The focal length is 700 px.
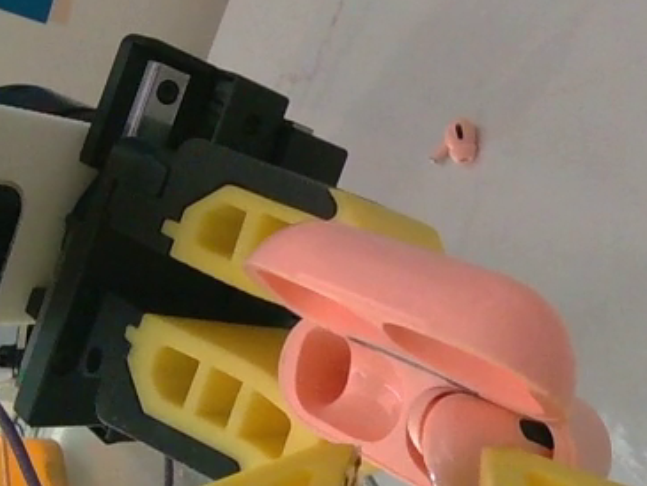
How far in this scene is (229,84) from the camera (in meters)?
0.181

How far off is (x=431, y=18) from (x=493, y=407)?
0.330 m

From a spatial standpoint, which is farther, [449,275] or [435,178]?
[435,178]

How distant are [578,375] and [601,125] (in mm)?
105

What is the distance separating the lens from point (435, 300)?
9.4 centimetres

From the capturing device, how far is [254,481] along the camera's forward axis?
0.080 metres

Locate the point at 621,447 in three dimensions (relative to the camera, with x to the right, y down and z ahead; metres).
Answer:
(0.113, 0.078, 0.253)

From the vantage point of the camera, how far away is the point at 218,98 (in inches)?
7.18

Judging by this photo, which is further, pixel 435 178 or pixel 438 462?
pixel 435 178

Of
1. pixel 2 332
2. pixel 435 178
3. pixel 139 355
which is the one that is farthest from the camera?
pixel 2 332

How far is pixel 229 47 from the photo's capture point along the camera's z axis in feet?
2.074

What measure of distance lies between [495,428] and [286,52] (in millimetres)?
472

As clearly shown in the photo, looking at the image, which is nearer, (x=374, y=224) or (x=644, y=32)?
(x=374, y=224)

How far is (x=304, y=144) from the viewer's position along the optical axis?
0.196m

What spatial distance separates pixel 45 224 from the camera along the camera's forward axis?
0.175 metres

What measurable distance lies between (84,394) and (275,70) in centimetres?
41.5

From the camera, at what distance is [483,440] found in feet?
0.331

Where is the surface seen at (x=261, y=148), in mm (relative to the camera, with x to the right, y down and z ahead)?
(-16, -26, 190)

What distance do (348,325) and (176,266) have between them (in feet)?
0.222

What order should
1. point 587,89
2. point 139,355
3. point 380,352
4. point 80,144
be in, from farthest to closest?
point 587,89, point 80,144, point 139,355, point 380,352

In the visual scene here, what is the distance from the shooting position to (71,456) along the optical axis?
0.795 m

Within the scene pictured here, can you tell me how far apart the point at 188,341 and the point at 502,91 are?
0.239m

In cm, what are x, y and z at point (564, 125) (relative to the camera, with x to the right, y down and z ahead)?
(10.8, -5.3, 30.0)
